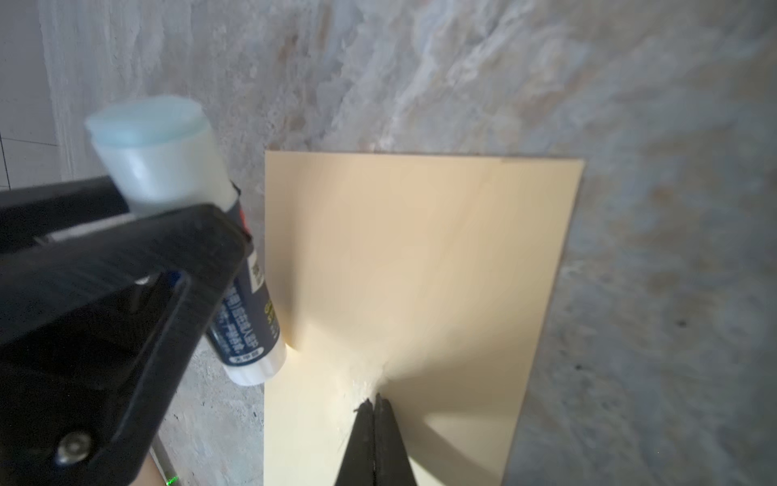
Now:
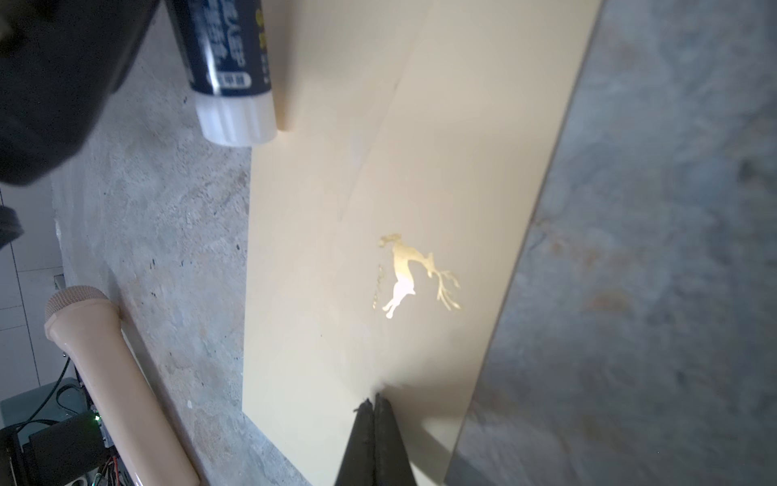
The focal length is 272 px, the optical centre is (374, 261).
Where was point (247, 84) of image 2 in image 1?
[260, 352]
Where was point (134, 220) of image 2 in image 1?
hidden
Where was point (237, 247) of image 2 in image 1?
[254, 414]
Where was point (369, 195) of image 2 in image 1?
hidden
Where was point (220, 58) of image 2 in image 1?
[239, 350]
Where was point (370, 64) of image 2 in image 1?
[361, 333]
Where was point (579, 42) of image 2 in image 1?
[516, 394]
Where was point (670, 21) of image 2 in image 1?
[574, 411]
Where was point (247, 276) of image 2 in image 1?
[264, 441]
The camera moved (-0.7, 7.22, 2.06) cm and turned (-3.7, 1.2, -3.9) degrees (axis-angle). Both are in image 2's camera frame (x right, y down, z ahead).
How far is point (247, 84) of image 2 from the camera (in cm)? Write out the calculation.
In image 1: (260, 352)
Lens distortion: small, but non-square pixels can throw off triangulation
Depth by eye: about 8.2 cm
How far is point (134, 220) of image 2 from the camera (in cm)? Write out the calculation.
In image 1: hidden, so can't triangulate
Depth by eye: about 21.5 cm
